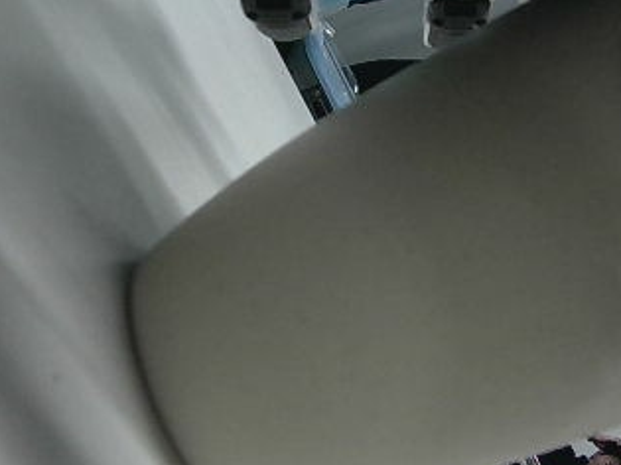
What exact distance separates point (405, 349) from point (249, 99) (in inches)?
9.90

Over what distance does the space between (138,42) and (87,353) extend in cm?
12.5

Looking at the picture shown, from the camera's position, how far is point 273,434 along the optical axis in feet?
0.451

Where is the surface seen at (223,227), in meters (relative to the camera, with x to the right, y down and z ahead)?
(-0.013, -0.001, 0.144)

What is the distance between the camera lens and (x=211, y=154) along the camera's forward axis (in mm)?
267

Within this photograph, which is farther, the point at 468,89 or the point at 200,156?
the point at 200,156

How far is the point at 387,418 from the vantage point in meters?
0.129

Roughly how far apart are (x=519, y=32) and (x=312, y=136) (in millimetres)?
36

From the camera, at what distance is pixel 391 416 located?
0.423 feet

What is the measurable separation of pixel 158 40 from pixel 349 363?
0.162m

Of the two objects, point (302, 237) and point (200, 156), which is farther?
point (200, 156)

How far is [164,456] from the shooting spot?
150 millimetres

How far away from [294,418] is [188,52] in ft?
0.616

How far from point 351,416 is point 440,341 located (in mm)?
18

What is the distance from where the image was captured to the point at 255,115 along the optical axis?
36.4cm

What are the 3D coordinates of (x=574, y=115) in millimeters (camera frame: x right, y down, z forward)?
(34, -15, 114)

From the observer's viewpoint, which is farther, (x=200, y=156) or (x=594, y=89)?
(x=200, y=156)

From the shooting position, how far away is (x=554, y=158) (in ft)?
0.377

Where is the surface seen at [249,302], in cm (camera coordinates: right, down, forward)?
(-0.9, 1.0, 13.5)

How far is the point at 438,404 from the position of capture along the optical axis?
12.6 centimetres

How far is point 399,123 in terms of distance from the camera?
0.420ft
